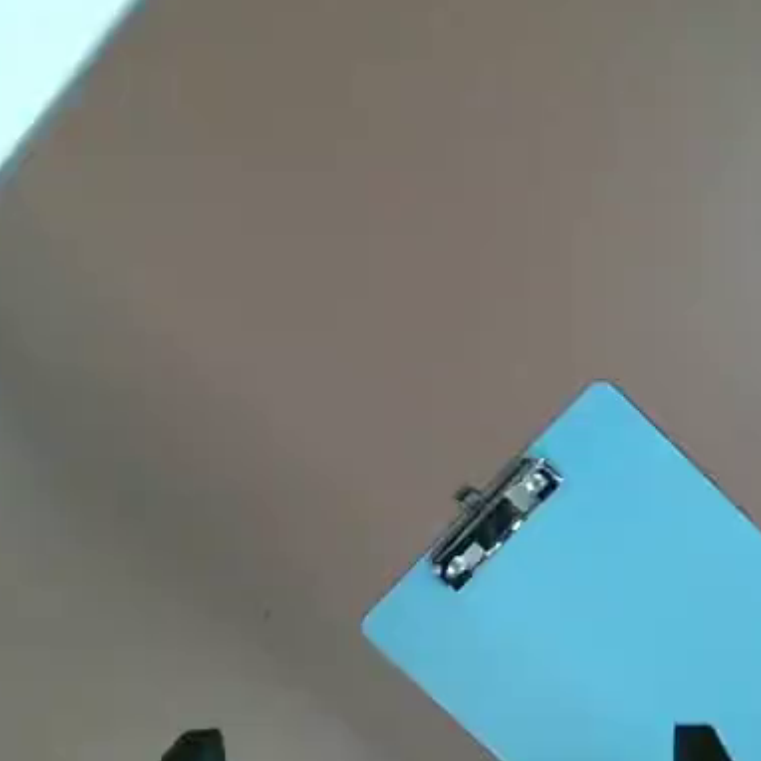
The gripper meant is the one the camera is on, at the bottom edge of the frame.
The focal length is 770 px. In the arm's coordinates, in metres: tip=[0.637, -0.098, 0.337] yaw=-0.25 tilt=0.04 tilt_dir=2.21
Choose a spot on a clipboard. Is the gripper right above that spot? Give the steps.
Clipboard: at (676, 618)
Where the gripper would land: (505, 502)
Error right in the picture: about 0.107 m
Error up in the picture: about -0.076 m
Picture right, in the arm's axes = (cos(yaw), sin(yaw)) = (cos(-0.25), sin(-0.25)) = (0.969, -0.247)
Picture up, in the arm's axes = (-sin(yaw), cos(yaw)) = (0.247, 0.969)
Move = error right * picture right + error up * picture up = 0.107 * (0.969, -0.247) + (-0.076) * (0.247, 0.969) = (0.085, -0.100) m
New position = tip + move = (0.637, -0.098) + (0.085, -0.100) = (0.722, -0.198) m
Distance to move = sqrt(0.085^2 + (-0.100)^2) = 0.131 m
Lined up (within 0.02 m)? 0.131 >= 0.02, so no
